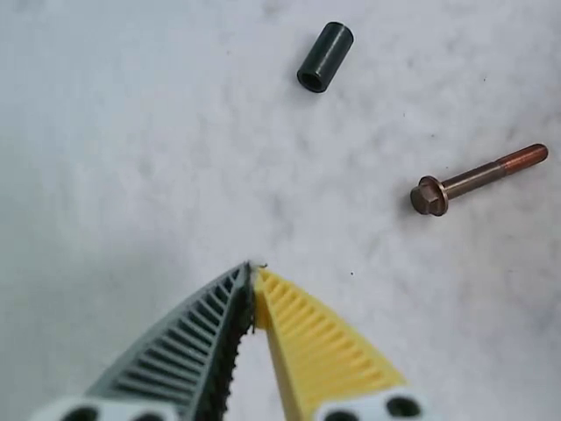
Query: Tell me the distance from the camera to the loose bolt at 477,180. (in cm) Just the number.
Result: 18
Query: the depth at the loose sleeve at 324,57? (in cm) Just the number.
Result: 19
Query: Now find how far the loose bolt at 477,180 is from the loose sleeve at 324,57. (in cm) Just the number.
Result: 9
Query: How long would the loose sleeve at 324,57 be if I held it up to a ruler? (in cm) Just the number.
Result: 3
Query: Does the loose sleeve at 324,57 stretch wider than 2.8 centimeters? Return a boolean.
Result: False
